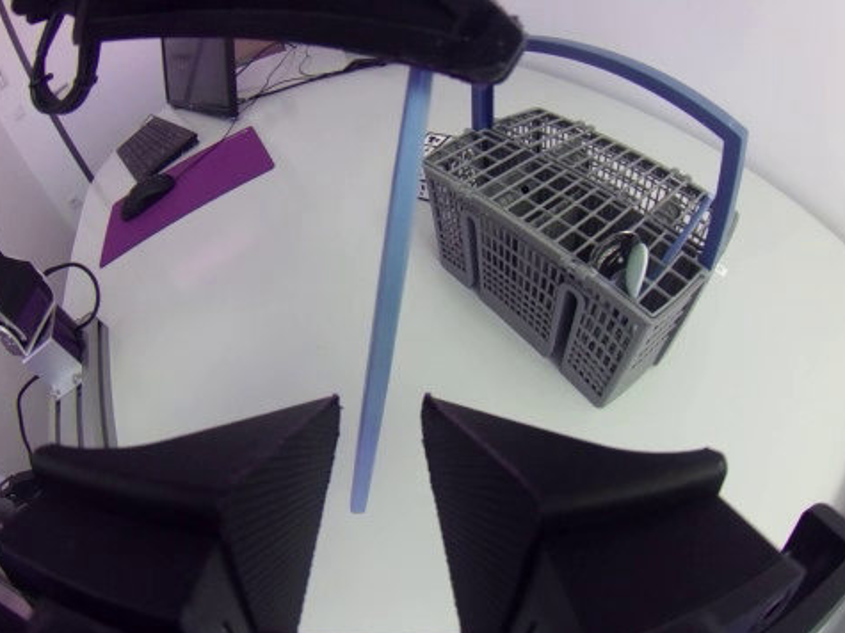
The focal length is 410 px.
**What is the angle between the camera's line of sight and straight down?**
38 deg.

